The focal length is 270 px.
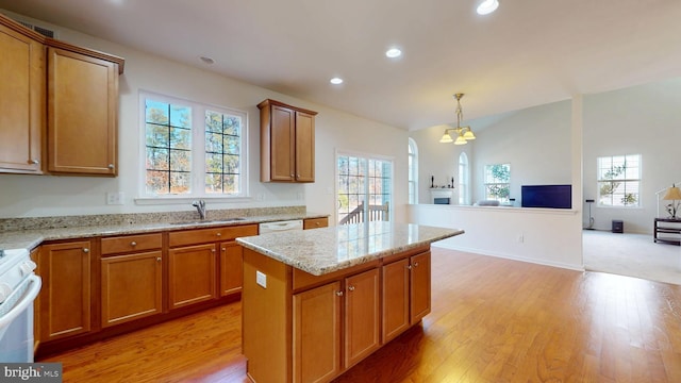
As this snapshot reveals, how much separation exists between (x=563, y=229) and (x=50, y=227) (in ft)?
21.1

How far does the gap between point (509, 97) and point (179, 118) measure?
4.70 meters

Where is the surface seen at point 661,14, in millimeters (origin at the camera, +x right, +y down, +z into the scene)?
(2657, -1467, 2199)

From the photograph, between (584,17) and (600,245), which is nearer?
(584,17)

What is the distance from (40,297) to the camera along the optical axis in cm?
193

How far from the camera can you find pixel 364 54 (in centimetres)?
286

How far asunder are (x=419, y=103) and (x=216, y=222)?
3.63m

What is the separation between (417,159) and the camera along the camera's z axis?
24.5 feet

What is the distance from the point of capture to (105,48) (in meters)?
2.61

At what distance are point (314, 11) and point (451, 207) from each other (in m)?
4.64

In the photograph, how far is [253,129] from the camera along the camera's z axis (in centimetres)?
363

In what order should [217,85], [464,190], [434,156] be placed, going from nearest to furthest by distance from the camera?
1. [217,85]
2. [434,156]
3. [464,190]

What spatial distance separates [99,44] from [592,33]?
183 inches

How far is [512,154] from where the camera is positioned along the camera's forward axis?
9445mm

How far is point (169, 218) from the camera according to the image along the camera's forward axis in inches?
116

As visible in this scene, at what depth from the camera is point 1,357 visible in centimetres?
120

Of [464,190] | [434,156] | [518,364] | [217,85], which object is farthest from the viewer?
[464,190]

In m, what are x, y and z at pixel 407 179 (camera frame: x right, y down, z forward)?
(1.61, -0.30, 6.41)

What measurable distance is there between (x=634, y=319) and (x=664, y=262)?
11.2 ft

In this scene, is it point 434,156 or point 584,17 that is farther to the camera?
point 434,156

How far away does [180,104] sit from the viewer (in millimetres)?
3082

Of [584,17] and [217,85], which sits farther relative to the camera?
[217,85]

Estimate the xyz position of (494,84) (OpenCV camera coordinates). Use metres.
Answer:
(2.13, -1.48, 3.67)
